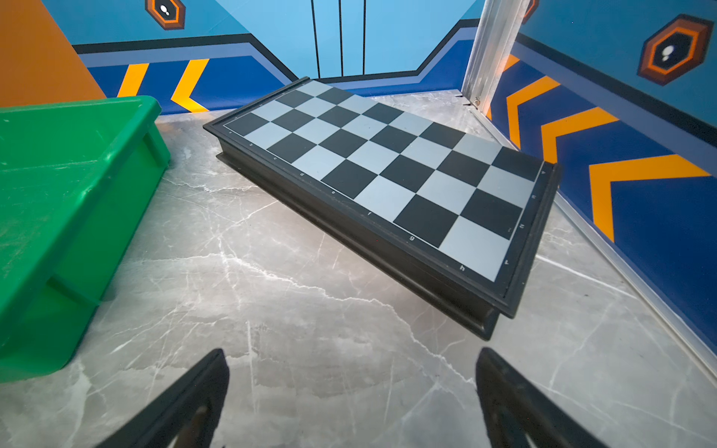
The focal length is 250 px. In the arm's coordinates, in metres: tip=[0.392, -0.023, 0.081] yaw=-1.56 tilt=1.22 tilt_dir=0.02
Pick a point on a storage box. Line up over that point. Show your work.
Storage box: pixel (58, 174)
Going straight down, the gripper lands at: (354, 400)
Offset right in the image ≈ -0.326 m
Offset up in the image ≈ 0.189 m
Image right, in the arm's axes = (cos(yaw), sin(yaw)) = (cos(-1.56), sin(-1.56)) = (0.011, -1.000)
Image up, in the arm's axes = (-sin(yaw), cos(yaw)) = (1.000, 0.011)
Move = offset right × image right + offset up × image up = -0.326 × (0.011, -1.000) + 0.189 × (1.000, 0.011) = (0.185, 0.328) m
Goal = tip + move = (0.392, -0.023) + (0.185, 0.328) = (0.577, 0.305) m
Length of the move = √(0.185² + 0.328²) = 0.377 m
Lined up already (within 0.02 m)? 0.377 ≥ 0.02, so no
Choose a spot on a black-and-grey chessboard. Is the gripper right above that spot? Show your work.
Black-and-grey chessboard: pixel (380, 174)
Going straight down, the gripper lands at: (354, 400)
Offset right in the image ≈ 0.023 m
Offset up in the image ≈ 0.145 m
Image right, in the arm's axes = (cos(yaw), sin(yaw)) = (cos(-1.56), sin(-1.56)) = (0.011, -1.000)
Image up, in the arm's axes = (-sin(yaw), cos(yaw)) = (1.000, 0.011)
Move = offset right × image right + offset up × image up = 0.023 × (0.011, -1.000) + 0.145 × (1.000, 0.011) = (0.145, -0.021) m
Goal = tip + move = (0.392, -0.023) + (0.145, -0.021) = (0.537, -0.044) m
Length of the move = √(0.145² + (-0.021)²) = 0.147 m
Lined up (within 0.02 m)? 0.147 ≥ 0.02, so no
